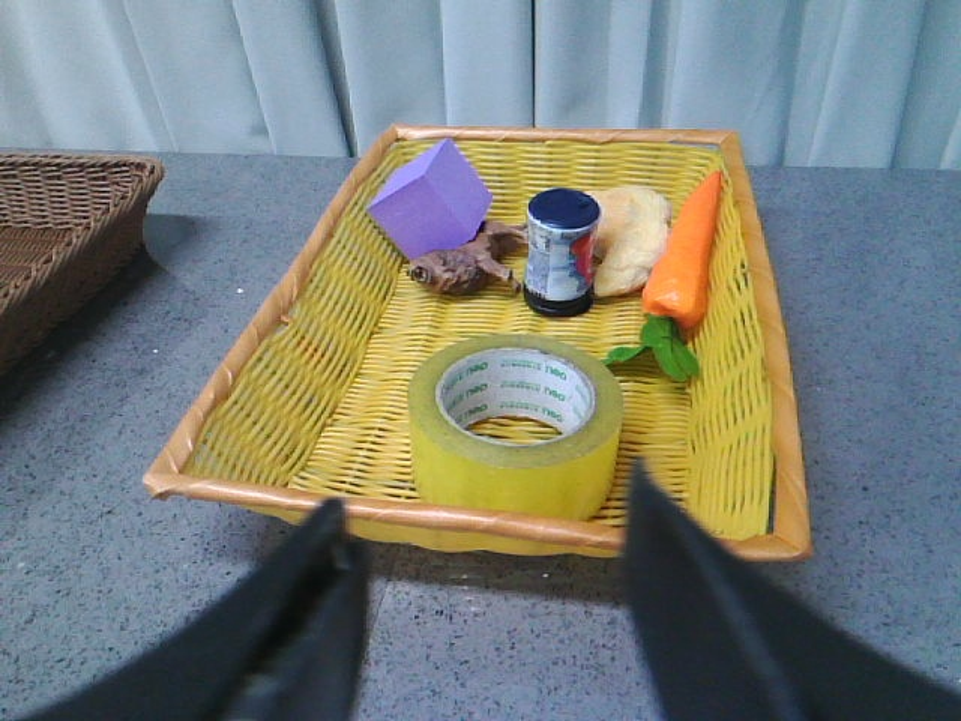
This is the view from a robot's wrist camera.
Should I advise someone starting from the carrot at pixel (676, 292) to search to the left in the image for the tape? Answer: yes
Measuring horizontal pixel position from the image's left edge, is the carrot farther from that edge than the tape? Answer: yes
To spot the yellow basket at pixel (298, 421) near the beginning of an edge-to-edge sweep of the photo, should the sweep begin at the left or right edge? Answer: left
